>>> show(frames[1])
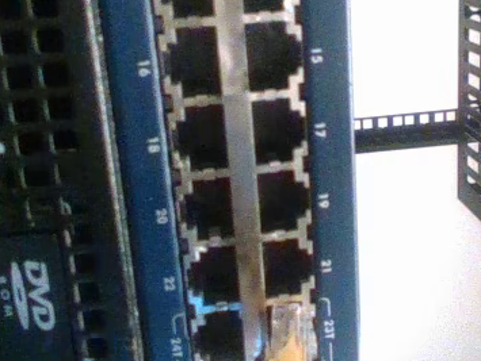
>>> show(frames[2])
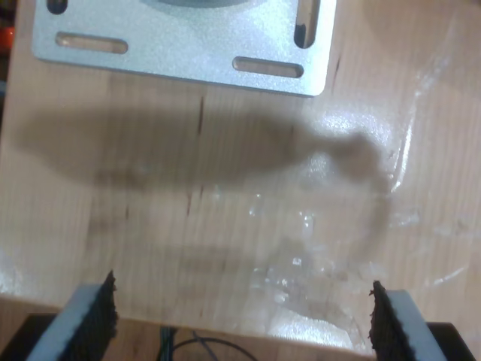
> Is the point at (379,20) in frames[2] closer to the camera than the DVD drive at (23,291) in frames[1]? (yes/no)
No
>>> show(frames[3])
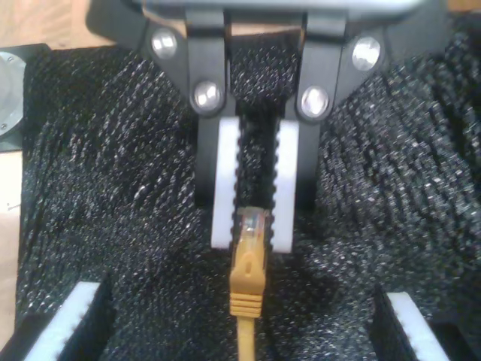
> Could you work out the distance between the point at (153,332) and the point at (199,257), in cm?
8.3
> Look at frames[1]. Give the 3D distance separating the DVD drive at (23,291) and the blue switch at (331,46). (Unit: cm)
7.0
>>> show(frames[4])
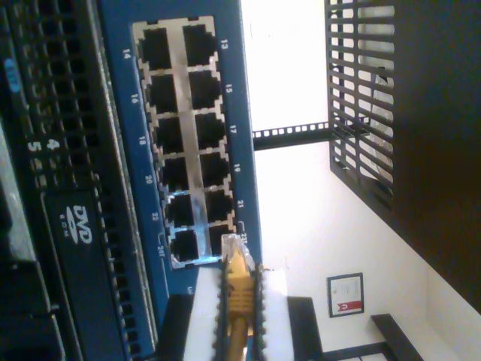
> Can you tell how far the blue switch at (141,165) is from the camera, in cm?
15.8
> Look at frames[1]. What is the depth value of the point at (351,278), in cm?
16.6
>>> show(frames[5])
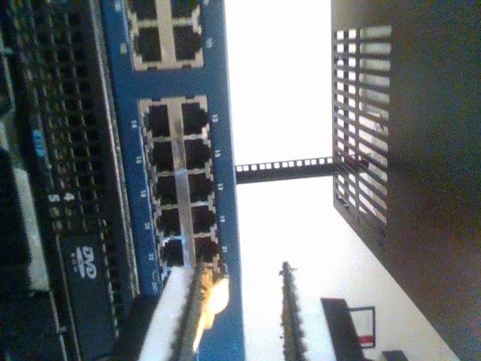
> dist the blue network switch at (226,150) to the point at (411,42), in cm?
23.5
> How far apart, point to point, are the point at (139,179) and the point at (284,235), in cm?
234.8
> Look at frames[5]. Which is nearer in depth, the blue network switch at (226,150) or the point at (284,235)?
blue network switch at (226,150)
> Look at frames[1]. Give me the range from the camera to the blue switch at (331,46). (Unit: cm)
15.1
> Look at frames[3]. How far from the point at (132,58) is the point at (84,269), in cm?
23.2
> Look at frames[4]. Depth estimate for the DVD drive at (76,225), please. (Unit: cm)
15.0
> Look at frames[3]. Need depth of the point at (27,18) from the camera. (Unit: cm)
65.0
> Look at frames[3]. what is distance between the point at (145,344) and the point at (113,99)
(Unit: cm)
25.6
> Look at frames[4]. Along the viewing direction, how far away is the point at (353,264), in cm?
281.6
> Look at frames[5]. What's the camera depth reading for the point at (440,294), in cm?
34.4
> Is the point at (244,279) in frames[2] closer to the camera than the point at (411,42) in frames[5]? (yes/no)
Yes
